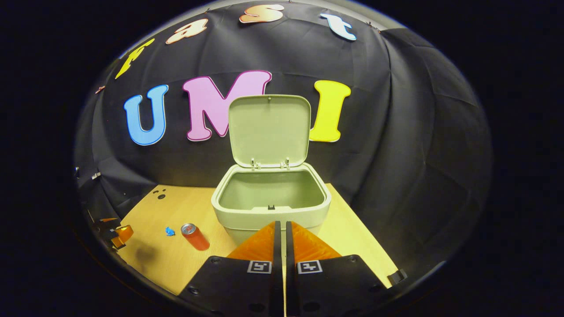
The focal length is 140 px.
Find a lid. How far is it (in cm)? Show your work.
Position in the image: (269, 117)
Opposite edges: (229, 131), (309, 131)
Size in pixels = 309 - 229 = 80 px
Physical size ≈ 18.5 cm
Distance = focal length × physical size / size in pixels = 140 × 18.5 / 80 = 32.4 cm
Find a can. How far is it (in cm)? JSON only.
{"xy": [191, 231], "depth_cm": 29.3}
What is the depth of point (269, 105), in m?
0.285
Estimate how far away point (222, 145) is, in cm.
53.6
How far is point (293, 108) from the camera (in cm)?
29.2
